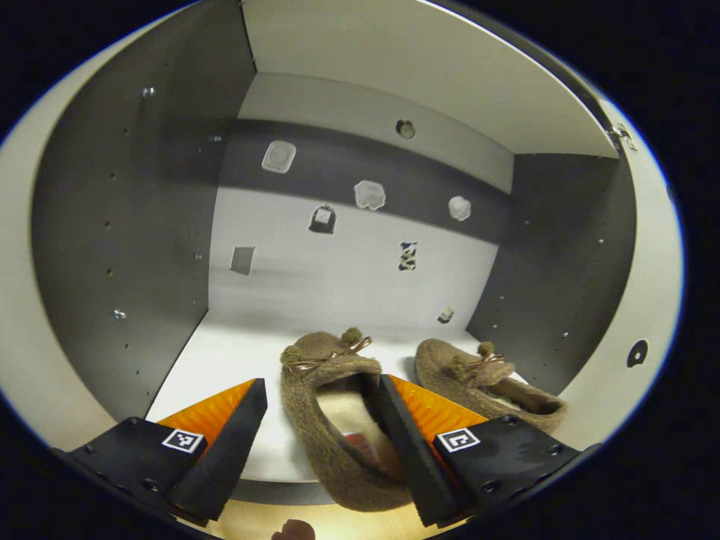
Is the white shelf at (217, 356) at less than 10 centimetres from the camera?
A) Yes
B) No
=> B
Is the point at (199, 130) at less than 30 centimetres from the camera?
A) No
B) Yes
=> B
Is the point at (271, 139) at less than 47 centimetres from the camera?
A) Yes
B) No
=> A
Is the point at (243, 294) at less than 26 centimetres from the camera?
A) Yes
B) No
=> B
Is the point at (400, 436) at less than 4 centimetres from the camera?
A) No
B) Yes
=> A
Is the point at (319, 162) at less than 20 centimetres from the camera?
A) No
B) Yes
=> A
